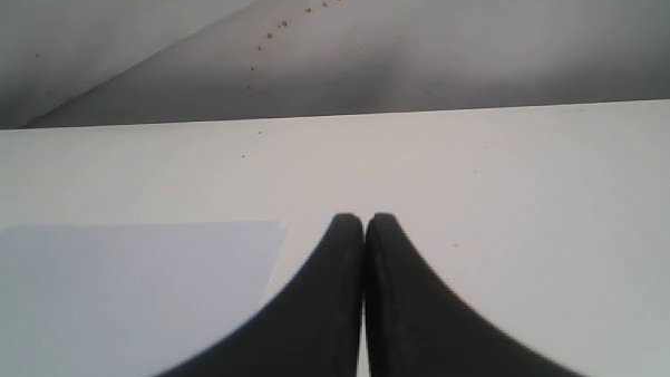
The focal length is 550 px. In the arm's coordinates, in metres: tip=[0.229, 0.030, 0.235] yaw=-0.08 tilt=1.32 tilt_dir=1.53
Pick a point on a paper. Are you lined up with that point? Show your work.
Paper: at (107, 306)
Spot straight below the gripper: below the image
Gap right in the image ≈ -0.244 m
Gap up in the image ≈ 0.220 m
Image right, in the arm's axes = (cos(yaw), sin(yaw)) = (cos(-0.08), sin(-0.08)) = (0.997, -0.080)
Image up, in the arm's axes = (-sin(yaw), cos(yaw)) = (0.080, 0.997)
Move = gap right · image right + gap up · image up = -0.244 · (0.997, -0.080) + 0.220 · (0.080, 0.997) = (-0.226, 0.239) m
New position = tip + move = (0.229, 0.030) + (-0.226, 0.239) = (0.003, 0.269) m
Distance to move = √((-0.226)² + 0.239²) = 0.329 m
Lined up (within 0.02 m)? 0.329 ≥ 0.02, so no
